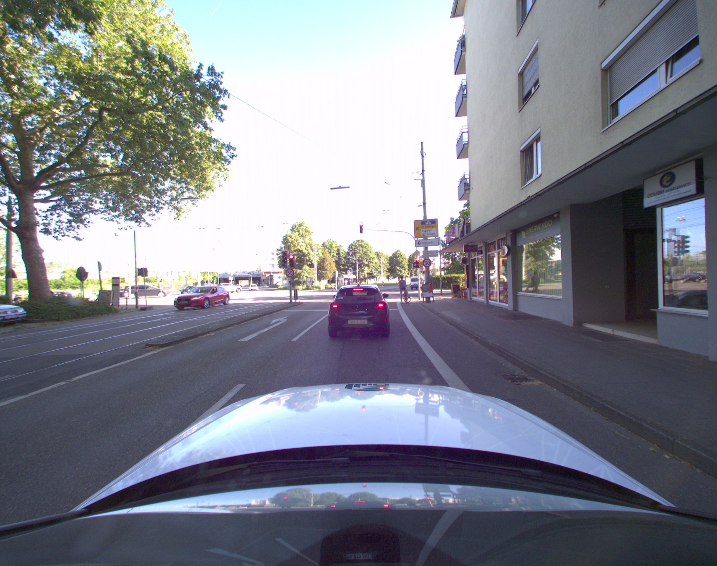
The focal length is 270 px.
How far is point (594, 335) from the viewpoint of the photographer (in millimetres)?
5967

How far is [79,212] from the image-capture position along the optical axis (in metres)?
18.2

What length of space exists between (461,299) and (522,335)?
431 inches

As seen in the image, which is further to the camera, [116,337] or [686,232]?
[116,337]

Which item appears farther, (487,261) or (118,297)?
(118,297)

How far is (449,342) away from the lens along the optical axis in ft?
21.4

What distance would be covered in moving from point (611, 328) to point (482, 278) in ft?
30.5

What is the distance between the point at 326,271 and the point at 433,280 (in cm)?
3249

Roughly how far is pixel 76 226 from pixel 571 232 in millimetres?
28078

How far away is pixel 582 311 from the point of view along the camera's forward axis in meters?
7.03

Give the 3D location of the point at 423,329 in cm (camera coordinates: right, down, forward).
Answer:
(184, 146, 828)

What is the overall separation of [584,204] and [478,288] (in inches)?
338

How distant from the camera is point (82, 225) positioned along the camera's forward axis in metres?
17.0

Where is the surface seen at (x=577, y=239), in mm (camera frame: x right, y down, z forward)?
(5607, -1088, 7022)

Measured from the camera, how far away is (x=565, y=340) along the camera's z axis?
18.6 feet

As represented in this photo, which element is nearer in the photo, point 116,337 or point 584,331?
point 584,331

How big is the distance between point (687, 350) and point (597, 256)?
321cm

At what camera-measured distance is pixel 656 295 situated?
497 cm

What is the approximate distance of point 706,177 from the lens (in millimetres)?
3978

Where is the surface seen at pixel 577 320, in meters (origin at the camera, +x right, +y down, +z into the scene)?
(5.60, 1.00, 7.04)

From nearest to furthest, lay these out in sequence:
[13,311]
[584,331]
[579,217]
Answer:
[584,331]
[579,217]
[13,311]

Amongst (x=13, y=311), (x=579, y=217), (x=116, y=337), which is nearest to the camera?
(x=579, y=217)

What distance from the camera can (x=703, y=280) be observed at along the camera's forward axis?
4067 millimetres
